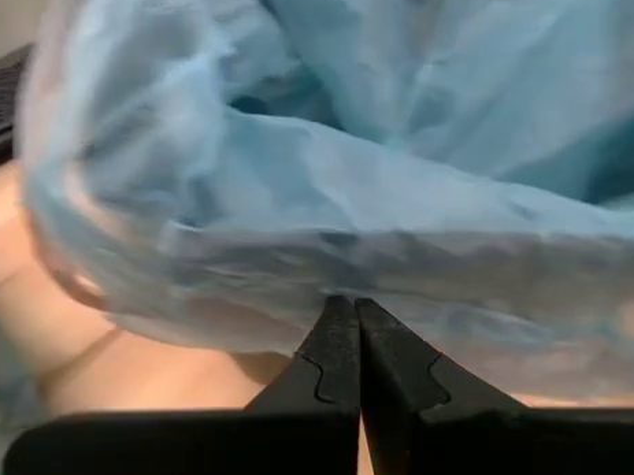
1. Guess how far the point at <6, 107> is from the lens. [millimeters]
641 millimeters.
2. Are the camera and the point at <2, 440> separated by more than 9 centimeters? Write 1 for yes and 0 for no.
1
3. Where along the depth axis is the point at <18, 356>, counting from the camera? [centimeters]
26.6 centimeters or so.
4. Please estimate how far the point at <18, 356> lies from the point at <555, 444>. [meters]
roughly 0.310 meters
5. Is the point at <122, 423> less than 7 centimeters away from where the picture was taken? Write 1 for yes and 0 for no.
1
